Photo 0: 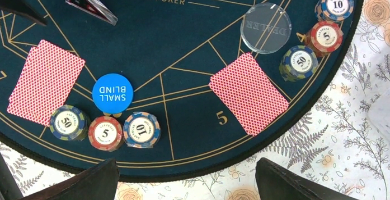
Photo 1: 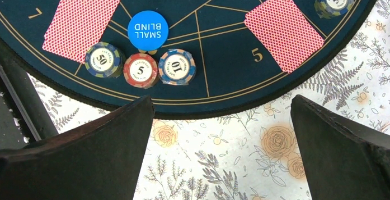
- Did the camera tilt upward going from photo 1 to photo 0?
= yes
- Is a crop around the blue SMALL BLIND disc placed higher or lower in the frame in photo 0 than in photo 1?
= lower
